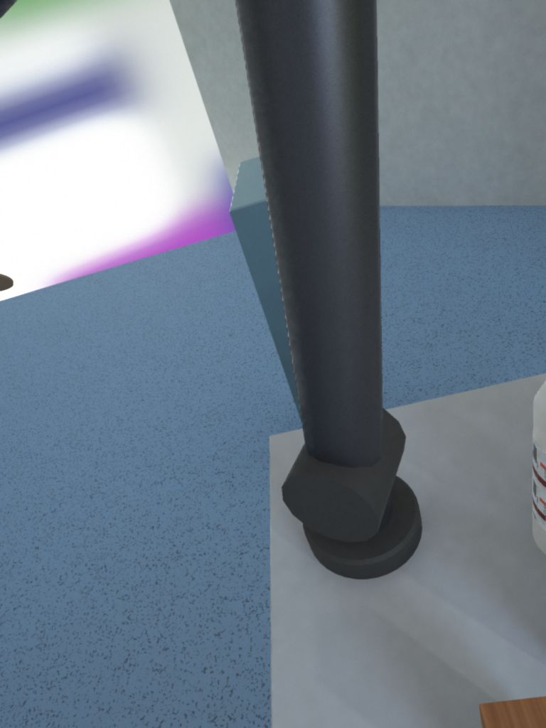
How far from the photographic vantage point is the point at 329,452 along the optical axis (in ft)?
1.55

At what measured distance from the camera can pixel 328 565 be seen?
0.56 metres

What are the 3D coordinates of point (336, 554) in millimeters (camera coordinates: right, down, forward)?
(71, 212, 543)

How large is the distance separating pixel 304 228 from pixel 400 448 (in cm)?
30.2

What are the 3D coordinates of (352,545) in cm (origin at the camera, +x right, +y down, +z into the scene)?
(8.9, 20.3, 54.6)

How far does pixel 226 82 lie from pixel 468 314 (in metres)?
3.43

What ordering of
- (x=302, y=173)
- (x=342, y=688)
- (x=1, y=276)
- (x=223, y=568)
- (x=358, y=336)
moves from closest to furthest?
(x=302, y=173), (x=358, y=336), (x=342, y=688), (x=1, y=276), (x=223, y=568)

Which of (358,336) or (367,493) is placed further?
(367,493)

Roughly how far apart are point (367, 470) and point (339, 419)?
79mm

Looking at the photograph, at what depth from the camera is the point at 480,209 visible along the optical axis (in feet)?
11.47

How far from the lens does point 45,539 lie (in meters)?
2.05

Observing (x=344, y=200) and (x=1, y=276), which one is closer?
(x=344, y=200)

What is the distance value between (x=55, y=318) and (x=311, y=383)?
13.935 feet

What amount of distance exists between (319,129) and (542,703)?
0.42 meters

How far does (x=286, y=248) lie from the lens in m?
0.35

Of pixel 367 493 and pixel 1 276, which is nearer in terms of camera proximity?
pixel 367 493

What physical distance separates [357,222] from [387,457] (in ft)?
0.89

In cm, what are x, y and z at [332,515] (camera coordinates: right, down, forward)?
(6.2, 15.7, 50.6)

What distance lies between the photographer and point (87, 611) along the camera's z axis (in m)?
1.70

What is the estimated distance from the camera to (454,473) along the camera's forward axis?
0.63 metres

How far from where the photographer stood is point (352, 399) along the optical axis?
42.7 centimetres

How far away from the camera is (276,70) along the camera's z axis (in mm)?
279

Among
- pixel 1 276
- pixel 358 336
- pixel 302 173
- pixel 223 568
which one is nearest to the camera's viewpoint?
pixel 302 173
